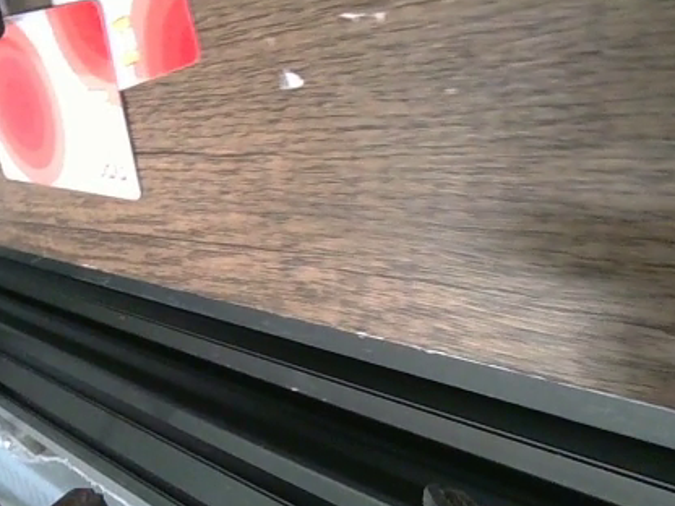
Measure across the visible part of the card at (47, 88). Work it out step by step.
True size ≈ 5.3 cm
Edge pixels: (31, 14), (70, 188)
Apparent size = √((70 - 31)² + (188 - 14)²) = 178 px
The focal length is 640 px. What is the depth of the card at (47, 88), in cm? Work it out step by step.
Distance = focal length × true size / apparent size = 640 × 5.3 / 178 = 19.1 cm
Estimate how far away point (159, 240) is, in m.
0.187
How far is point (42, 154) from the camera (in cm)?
21.4
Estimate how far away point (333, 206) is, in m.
0.137
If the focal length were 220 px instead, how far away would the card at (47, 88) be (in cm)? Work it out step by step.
Distance = focal length × true size / apparent size = 220 × 5.3 / 178 = 6.6 cm
